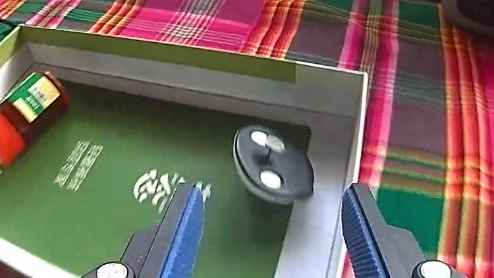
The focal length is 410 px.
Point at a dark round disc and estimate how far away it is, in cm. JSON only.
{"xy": [276, 172], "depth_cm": 18.0}
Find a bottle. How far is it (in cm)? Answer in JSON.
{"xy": [39, 101], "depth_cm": 20.6}
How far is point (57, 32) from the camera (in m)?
0.244
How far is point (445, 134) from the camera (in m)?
0.224
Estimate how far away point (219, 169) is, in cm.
20.6
